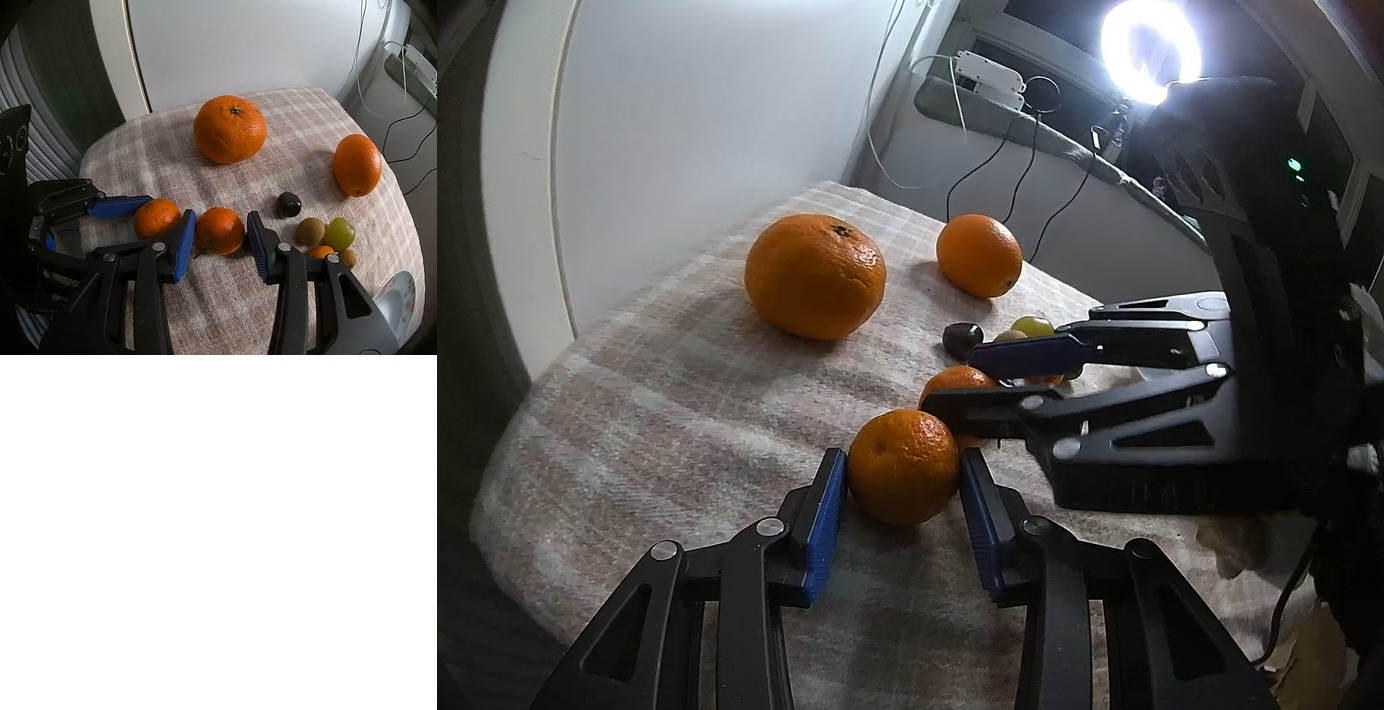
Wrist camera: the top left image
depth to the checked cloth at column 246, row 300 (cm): 10.5
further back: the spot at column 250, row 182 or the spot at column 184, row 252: spot at column 250, row 182
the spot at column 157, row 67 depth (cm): 18.2
